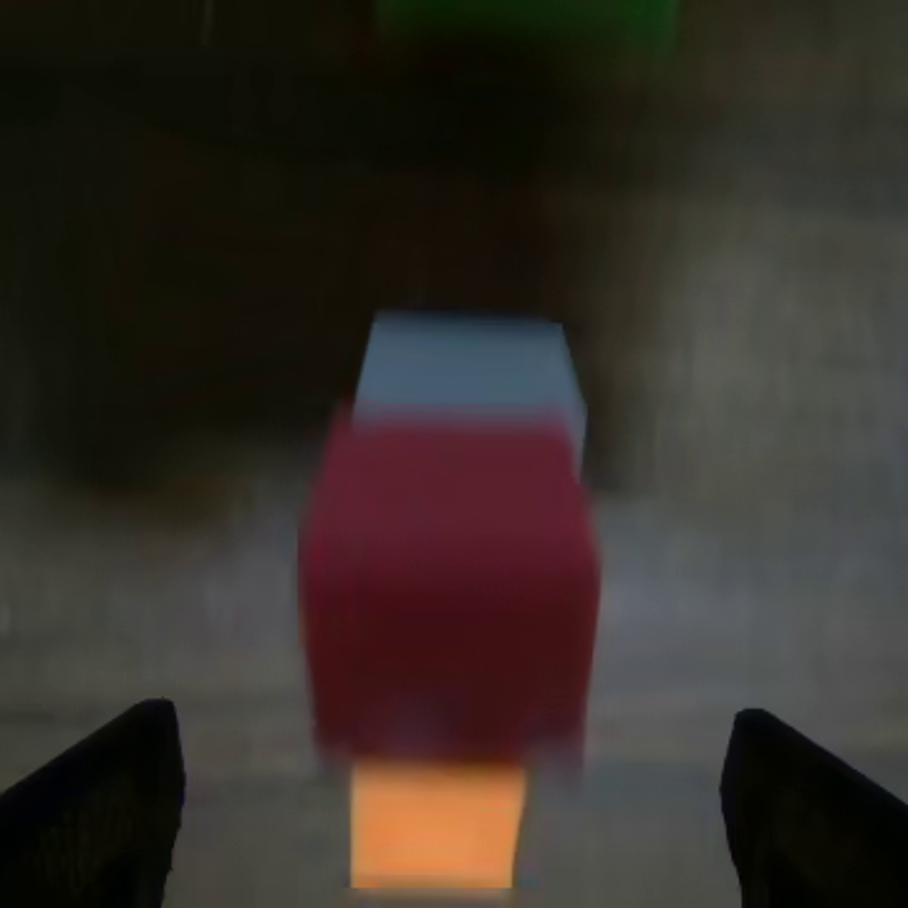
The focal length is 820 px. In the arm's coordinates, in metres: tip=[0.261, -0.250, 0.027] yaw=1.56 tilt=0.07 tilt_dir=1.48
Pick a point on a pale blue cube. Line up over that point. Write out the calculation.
Pale blue cube: pixel (465, 366)
Where the gripper would land: (441, 563)
Error right in the picture ~ 0.004 m
Error up in the picture ~ 0.041 m
Picture right, in the arm's axes = (cos(yaw), sin(yaw)) = (cos(1.56), sin(1.56)) = (0.011, 1.000)
Picture up, in the arm's axes = (-sin(yaw), cos(yaw)) = (-1.000, 0.011)
Move = error right * picture right + error up * picture up = 0.004 * (0.011, 1.000) + 0.041 * (-1.000, 0.011) = (-0.041, 0.004) m
Target = tip + move = (0.261, -0.250) + (-0.041, 0.004) = (0.220, -0.246) m
Distance to move = sqrt((-0.041)**2 + 0.004**2) = 0.041 m
Lined up before moving (within 0.02 m)? 0.041 >= 0.02, so no
